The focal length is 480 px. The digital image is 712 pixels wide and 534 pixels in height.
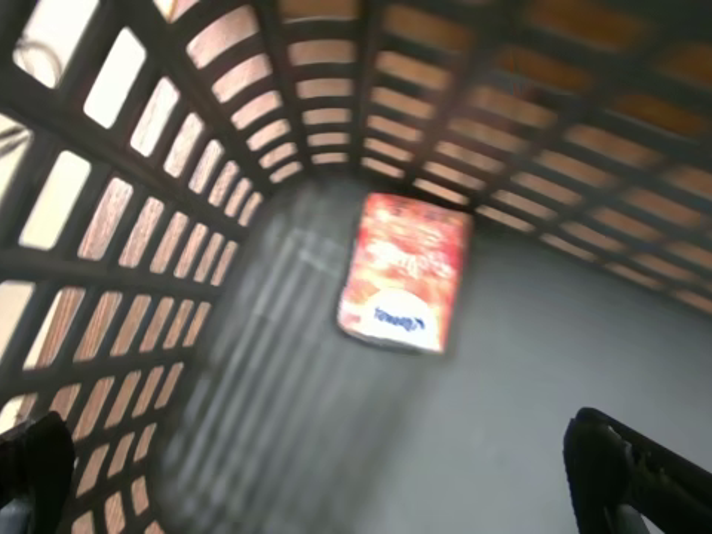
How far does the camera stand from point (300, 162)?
25.9 cm

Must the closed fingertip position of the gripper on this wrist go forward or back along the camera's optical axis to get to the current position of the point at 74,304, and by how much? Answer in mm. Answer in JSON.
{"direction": "forward", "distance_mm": 45}

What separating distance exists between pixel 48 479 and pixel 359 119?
176 mm

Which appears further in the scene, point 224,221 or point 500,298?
point 500,298

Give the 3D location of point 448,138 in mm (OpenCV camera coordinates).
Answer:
(37, -52, 200)

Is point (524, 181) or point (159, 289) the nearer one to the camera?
point (159, 289)

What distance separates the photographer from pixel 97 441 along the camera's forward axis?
18.3 centimetres

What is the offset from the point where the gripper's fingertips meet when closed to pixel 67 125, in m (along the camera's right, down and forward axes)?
(-0.062, -0.068, 0.017)

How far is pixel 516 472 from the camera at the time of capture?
0.873ft

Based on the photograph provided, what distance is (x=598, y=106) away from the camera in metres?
0.152

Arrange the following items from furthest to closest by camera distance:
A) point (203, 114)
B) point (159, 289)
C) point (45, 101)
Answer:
point (159, 289) > point (203, 114) > point (45, 101)

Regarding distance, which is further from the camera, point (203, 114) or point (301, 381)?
point (301, 381)

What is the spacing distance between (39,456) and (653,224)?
8.76 inches

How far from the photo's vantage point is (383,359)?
271 millimetres

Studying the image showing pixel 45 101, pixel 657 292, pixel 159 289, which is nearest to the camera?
pixel 45 101

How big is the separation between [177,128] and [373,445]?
19.4 centimetres

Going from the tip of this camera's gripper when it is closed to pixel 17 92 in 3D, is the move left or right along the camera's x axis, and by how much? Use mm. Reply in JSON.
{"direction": "left", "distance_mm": 64}

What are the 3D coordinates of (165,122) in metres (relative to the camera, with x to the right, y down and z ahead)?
(-0.061, -0.047, 0.150)

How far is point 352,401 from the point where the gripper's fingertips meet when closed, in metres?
0.178

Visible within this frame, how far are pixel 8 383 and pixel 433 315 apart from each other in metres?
0.185

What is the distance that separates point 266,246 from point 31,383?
15.2 cm

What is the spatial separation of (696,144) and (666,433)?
18.6 cm

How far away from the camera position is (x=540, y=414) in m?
0.268

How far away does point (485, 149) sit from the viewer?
0.197 metres

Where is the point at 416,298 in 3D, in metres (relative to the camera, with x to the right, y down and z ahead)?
(0.030, 0.016, 0.251)

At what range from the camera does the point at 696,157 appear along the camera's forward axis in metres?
0.157

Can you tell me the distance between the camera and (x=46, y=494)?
0.080 m
